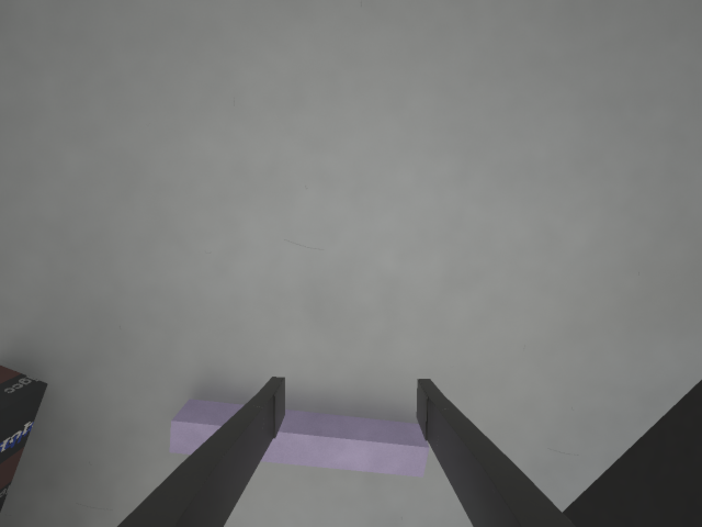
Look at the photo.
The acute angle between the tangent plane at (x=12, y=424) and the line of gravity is 0°.
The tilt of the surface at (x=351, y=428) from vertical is 0°.
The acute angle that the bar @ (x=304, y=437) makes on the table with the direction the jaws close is 8°.
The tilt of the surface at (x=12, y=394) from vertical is 0°.
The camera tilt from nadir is 9°.
